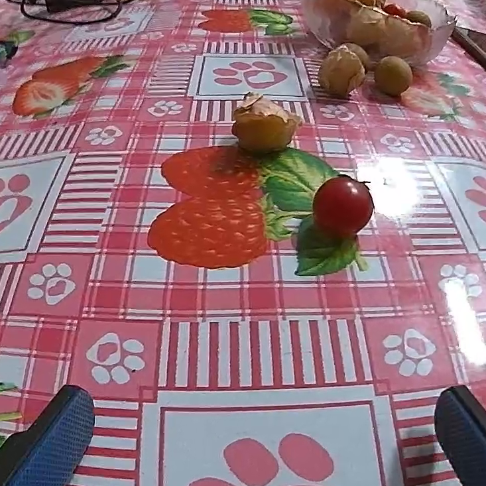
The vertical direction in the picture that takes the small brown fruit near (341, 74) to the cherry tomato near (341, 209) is down.
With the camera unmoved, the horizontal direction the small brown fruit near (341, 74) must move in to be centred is left.
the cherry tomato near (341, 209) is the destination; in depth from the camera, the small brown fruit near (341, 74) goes closer
